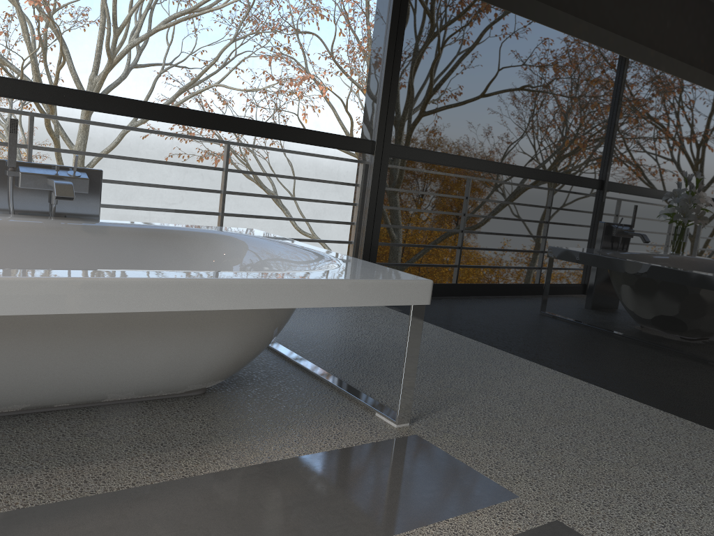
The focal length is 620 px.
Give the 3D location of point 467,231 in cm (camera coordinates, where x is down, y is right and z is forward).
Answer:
(-17, 63, 353)

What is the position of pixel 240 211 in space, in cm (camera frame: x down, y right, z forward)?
(-44, -101, 540)

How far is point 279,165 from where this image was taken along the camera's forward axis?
562 centimetres

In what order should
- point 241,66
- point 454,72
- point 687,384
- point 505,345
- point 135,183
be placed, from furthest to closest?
point 135,183, point 241,66, point 454,72, point 505,345, point 687,384

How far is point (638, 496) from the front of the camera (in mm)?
1776

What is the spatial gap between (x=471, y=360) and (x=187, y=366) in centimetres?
156

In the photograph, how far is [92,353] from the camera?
1714 millimetres

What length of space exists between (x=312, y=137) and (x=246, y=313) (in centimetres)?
217

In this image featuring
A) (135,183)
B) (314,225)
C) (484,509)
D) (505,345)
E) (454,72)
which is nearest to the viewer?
(484,509)

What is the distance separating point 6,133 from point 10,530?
17.2 metres

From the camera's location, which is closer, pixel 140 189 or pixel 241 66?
pixel 140 189

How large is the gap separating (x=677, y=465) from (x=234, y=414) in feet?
4.80

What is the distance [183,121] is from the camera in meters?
3.39

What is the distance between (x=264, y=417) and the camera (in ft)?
6.63

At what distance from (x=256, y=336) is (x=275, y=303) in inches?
13.7

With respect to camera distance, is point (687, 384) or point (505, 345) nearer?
point (687, 384)

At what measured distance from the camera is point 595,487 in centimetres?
180

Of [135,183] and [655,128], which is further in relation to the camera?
[135,183]

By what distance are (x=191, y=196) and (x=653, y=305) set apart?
3.67m

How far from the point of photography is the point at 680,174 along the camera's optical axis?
8.40 feet

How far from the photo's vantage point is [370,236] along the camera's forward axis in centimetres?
425

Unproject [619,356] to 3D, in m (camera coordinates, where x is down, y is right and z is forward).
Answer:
(0.42, 1.17, 2.76)

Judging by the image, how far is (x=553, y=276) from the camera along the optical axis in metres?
3.05
